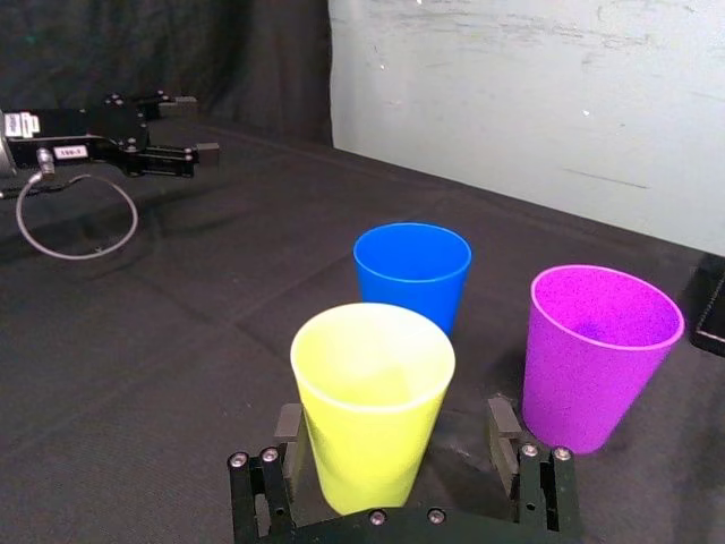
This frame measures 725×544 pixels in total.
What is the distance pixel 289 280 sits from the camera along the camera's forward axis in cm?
36.6

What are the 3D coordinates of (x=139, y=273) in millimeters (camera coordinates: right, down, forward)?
(-193, -5, 377)

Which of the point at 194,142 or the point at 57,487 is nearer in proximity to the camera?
the point at 57,487

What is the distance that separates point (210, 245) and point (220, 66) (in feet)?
1.819

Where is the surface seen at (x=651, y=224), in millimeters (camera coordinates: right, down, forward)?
(419, -80, 651)

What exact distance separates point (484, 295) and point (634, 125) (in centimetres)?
44.9

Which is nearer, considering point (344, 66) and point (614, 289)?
point (614, 289)

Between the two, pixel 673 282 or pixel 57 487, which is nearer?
pixel 57 487

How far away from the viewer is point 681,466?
22.2 centimetres

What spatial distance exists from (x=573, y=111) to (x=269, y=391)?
24.61 inches

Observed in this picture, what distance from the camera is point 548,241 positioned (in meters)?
0.414

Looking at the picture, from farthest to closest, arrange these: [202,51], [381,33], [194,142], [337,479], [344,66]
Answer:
[344,66] > [381,33] > [202,51] > [194,142] > [337,479]

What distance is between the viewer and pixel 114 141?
348mm

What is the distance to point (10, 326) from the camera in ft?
1.047

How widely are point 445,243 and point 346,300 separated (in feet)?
0.357

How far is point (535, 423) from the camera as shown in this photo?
231mm

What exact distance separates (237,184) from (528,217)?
1.117 feet

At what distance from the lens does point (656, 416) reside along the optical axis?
0.247m

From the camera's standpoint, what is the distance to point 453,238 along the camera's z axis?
256mm

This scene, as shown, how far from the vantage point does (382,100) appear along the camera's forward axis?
899 mm

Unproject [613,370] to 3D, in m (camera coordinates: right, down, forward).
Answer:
(0.102, 0.037, 0.183)

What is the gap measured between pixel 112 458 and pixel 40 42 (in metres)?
0.692

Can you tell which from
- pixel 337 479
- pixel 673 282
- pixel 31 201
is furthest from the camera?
pixel 31 201
